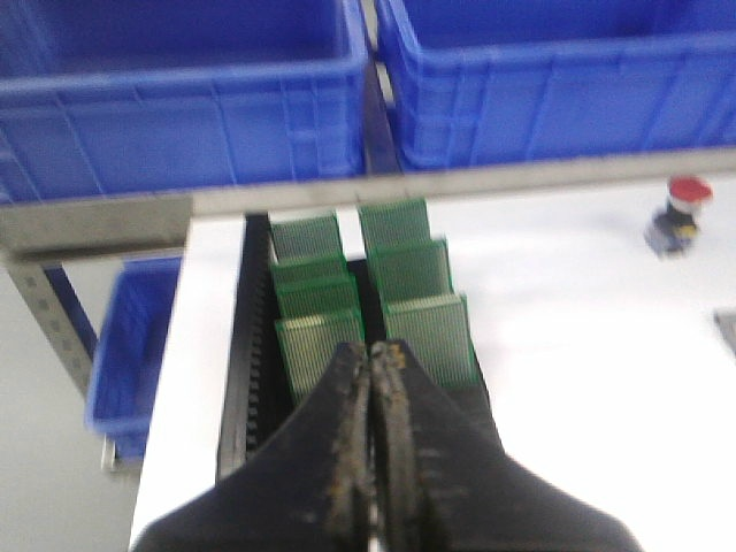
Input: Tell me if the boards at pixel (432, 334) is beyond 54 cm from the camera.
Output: no
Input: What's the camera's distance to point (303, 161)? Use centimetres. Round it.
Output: 60 cm
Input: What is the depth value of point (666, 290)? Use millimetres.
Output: 530 mm
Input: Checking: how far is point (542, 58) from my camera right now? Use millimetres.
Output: 540 mm
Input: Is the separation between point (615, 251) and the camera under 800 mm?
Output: yes
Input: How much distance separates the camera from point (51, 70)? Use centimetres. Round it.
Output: 77 cm
